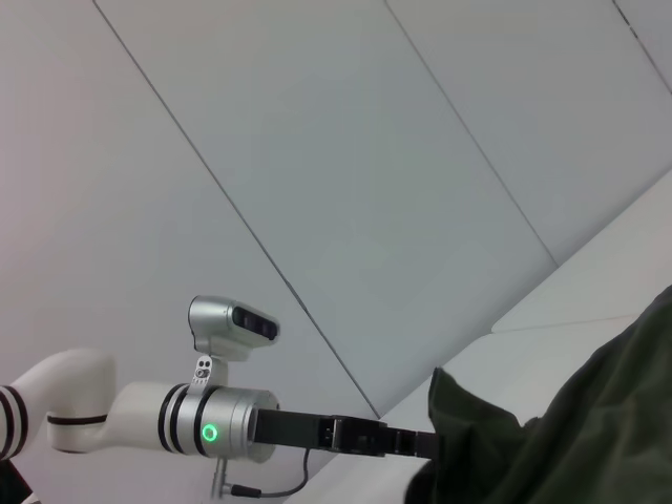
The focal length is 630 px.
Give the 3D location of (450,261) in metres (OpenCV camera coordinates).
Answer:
(0.175, 0.010, 1.020)

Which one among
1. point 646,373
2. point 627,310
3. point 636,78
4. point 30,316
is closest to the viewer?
point 646,373

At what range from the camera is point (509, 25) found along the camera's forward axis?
1107mm

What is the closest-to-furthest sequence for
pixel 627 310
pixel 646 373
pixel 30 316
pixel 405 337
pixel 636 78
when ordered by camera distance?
pixel 646 373 < pixel 627 310 < pixel 30 316 < pixel 405 337 < pixel 636 78

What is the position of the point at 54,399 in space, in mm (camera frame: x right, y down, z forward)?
(-239, 119, 533)

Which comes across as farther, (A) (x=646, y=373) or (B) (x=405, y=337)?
(B) (x=405, y=337)

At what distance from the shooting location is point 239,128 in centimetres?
93.5

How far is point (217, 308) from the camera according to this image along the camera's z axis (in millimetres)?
554

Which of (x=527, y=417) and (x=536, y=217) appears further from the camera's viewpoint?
(x=536, y=217)

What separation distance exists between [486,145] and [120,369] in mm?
668

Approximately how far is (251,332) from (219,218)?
0.376 m

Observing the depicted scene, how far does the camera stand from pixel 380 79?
101.6cm

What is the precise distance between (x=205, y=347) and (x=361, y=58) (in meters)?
0.615

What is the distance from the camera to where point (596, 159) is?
1.139 m

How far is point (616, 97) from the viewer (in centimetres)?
116.6

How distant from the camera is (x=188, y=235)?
0.895 metres

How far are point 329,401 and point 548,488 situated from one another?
19.78 inches

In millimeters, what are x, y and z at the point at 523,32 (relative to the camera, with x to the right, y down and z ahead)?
(315, -389, 1115)

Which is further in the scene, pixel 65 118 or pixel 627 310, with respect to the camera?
pixel 65 118

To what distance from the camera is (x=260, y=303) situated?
915 mm

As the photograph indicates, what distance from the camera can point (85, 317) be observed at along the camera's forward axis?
2.766 ft

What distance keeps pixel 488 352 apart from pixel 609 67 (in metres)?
0.626

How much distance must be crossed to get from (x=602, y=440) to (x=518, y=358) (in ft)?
1.008
